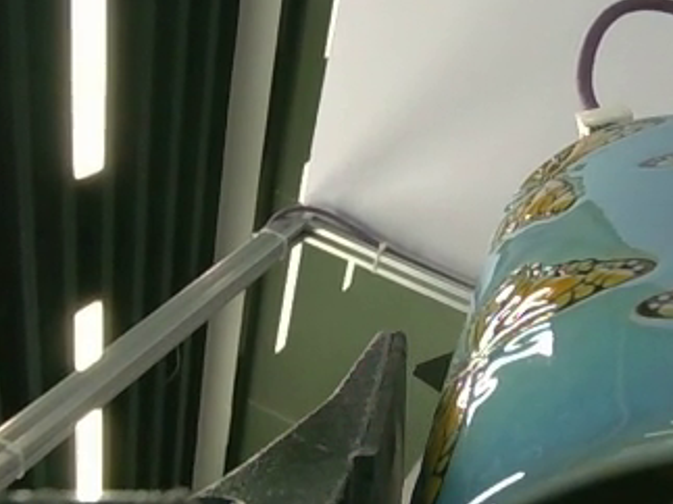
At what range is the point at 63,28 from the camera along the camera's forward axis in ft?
7.557

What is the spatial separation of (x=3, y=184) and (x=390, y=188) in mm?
1676

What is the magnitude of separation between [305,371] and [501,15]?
116.00 inches

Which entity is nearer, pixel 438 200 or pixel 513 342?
pixel 513 342

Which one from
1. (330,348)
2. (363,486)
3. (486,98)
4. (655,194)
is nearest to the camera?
(363,486)

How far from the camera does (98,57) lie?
2438mm

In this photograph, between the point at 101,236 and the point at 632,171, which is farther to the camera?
the point at 101,236

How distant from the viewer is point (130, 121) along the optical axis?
2653mm

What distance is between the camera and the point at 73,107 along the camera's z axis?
96.80 inches

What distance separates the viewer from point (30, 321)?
2.613 meters

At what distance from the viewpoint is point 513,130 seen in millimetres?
878

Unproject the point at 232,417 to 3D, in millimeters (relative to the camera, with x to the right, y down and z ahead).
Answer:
(-438, 717, 3652)

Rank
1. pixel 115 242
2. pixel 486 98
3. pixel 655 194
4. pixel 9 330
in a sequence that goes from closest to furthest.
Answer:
pixel 655 194 < pixel 486 98 < pixel 9 330 < pixel 115 242

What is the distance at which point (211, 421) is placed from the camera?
3.497 metres

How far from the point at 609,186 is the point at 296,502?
8.6 centimetres

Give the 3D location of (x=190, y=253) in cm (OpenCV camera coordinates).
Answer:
(-53.6, 0.3, 318.6)

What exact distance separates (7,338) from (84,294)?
0.959 feet

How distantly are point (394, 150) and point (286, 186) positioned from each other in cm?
225.9

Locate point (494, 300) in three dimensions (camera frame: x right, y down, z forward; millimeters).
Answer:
(25, 8, 124)

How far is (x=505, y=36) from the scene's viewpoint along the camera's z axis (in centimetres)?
83.7

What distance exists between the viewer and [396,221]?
1.018 metres

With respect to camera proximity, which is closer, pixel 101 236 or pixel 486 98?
pixel 486 98

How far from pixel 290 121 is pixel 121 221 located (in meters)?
0.724
